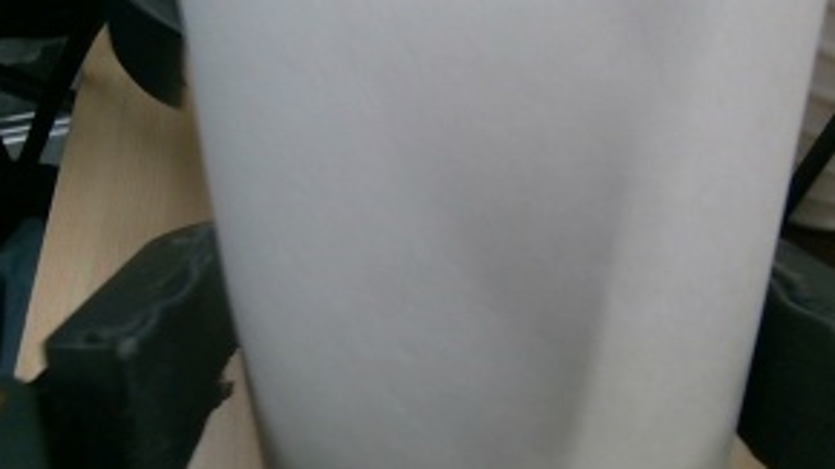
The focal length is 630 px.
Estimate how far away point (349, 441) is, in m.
0.07
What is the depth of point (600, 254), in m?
0.06
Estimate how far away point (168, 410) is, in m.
0.07
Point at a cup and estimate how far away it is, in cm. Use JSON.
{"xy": [490, 211], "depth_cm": 5.4}
